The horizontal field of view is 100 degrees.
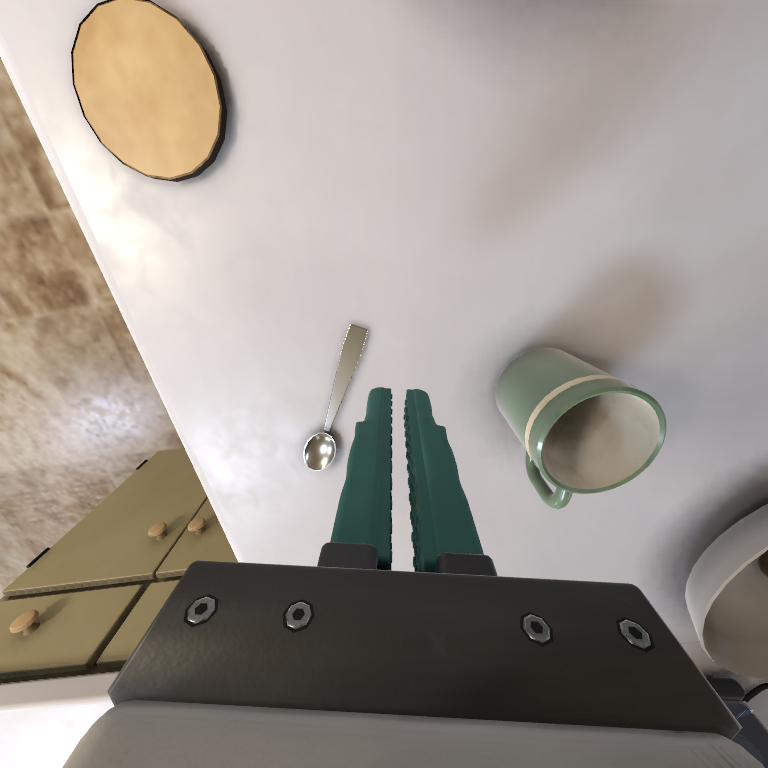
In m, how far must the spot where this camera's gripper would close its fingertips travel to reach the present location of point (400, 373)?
0.117

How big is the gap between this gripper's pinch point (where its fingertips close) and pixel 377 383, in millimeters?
120

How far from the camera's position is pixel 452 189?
0.752 ft

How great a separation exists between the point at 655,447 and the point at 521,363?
10.1 centimetres

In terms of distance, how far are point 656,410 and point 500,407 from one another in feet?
0.345

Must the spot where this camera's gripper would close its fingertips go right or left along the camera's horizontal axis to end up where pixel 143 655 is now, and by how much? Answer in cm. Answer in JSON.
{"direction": "left", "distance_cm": 4.0}

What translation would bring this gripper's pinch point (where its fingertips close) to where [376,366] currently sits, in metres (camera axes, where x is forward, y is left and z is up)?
(0.113, 0.014, 0.025)

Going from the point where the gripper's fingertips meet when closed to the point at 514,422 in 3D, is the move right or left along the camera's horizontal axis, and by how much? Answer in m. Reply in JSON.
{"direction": "right", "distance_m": 0.092}

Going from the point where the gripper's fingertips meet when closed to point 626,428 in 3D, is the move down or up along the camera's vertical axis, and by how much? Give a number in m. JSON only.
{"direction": "down", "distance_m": 0.022}

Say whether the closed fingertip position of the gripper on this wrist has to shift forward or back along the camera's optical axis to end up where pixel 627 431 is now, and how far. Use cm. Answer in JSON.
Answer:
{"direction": "forward", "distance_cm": 6.0}

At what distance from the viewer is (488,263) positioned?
0.248m

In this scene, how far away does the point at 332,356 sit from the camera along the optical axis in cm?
27.7

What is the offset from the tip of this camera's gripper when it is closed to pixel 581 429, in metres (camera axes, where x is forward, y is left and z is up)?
(0.098, -0.156, -0.028)

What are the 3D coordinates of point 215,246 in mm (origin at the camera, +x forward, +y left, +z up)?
(242, 127, 104)

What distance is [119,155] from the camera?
0.700 ft

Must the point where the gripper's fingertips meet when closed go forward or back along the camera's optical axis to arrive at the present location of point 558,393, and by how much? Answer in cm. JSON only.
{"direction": "forward", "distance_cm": 3.6}

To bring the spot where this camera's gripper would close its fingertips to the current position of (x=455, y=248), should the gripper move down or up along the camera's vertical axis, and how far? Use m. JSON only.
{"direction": "up", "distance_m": 0.113}

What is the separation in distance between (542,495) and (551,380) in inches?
3.96

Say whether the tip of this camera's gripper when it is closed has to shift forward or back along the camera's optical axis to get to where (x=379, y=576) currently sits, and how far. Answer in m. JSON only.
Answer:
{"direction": "back", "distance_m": 0.111}

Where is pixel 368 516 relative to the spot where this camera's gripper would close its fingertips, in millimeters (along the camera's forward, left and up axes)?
(-86, 11, -24)
